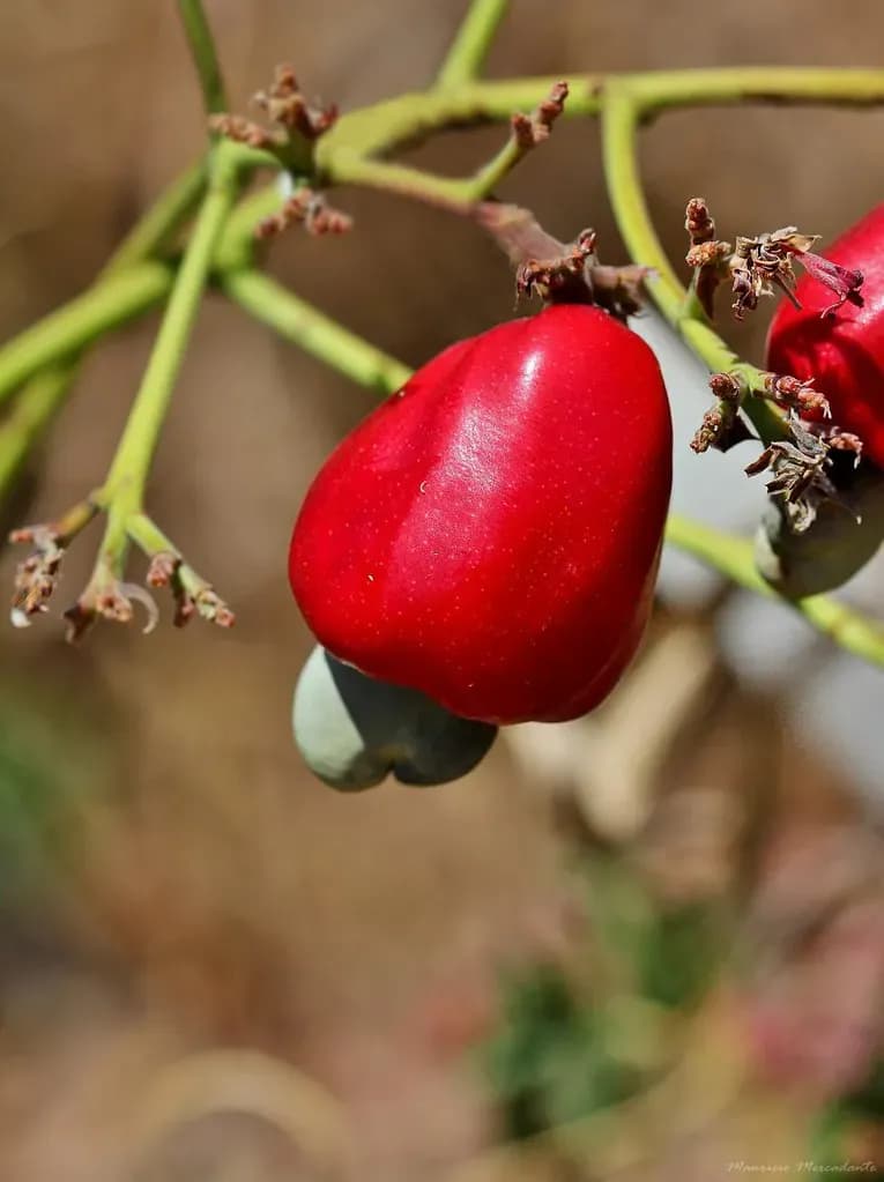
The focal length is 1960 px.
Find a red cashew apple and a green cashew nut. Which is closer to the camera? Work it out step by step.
Red cashew apple: pixel (499, 520), depth ≈ 26.0 cm
Green cashew nut: pixel (377, 730), depth ≈ 29.5 cm
Compare the depths: 26.0 < 29.5
Answer: red cashew apple
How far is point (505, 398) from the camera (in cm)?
26.3
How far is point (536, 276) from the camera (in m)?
0.27
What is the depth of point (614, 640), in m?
0.27
